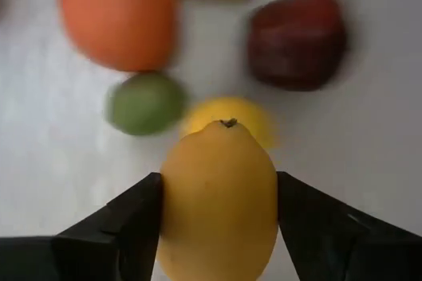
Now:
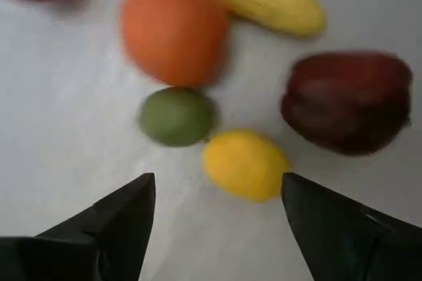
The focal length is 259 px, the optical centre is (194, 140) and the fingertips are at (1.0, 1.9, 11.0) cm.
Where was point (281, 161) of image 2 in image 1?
[265, 117]
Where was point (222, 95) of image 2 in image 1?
[185, 70]
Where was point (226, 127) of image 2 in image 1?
[197, 100]
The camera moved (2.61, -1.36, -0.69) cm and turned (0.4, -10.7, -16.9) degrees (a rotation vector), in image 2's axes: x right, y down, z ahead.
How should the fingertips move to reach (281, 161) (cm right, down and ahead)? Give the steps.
Match in image 1: (265, 117)
Lens distortion: small
Corrected for the turn = (265, 117) rotated by (-0.4, 10.7, 16.9) degrees = (324, 148)
Shift in x = 324 − 281 = 43 px
Pixels from centre = 324 − 194 = 130 px
Depth = (focal length × move right − pixels from centre × move ahead) ÷ shift = (259 × 2.61 − 130 × (-0.69)) ÷ 43 = (675.99 − (-89.7)) ÷ 43 = 765.69 ÷ 43 = 17.8 cm
Right of the camera = (x − centre x) × depth ÷ focal length = (281 − 194) × 17.8 ÷ 259 = 6.0 cm
Down from the camera = (y − centre y) × depth ÷ focal length = (161 − 140) × 17.8 ÷ 259 = 1.4 cm
Offset = (right, down, depth) − fingertips = (6.0, 1.4, 17.8) − (1.0, 1.9, 11.0) = (5.0, -0.5, 6.8) cm
If I closed now, would that point be between the fingertips? no
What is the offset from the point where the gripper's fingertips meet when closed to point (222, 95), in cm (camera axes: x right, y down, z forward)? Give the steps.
Match in image 1: (185, 70)
Lens distortion: small
Corrected for the turn = (185, 70) rotated by (-0.4, 10.7, 16.9) degrees = (254, 78)
Shift in x = 254 − 222 = 32 px
Pixels from centre = 254 − 194 = 60 px
Depth = (focal length × move right − pixels from centre × move ahead) ÷ shift = (259 × 2.61 − 60 × (-0.69)) ÷ 32 = (675.99 − (-41.4)) ÷ 32 = 717.39 ÷ 32 = 22.4 cm
Right of the camera = (x − centre x) × depth ÷ focal length = (222 − 194) × 22.4 ÷ 259 = 2.4 cm
Down from the camera = (y − centre y) × depth ÷ focal length = (95 − 140) × 22.4 ÷ 259 = -3.9 cm
Offset = (right, down, depth) − fingertips = (2.4, -3.9, 22.4) − (1.0, 1.9, 11.0) = (1.4, -5.8, 11.4) cm
If I closed now, would that point be between the fingertips? no
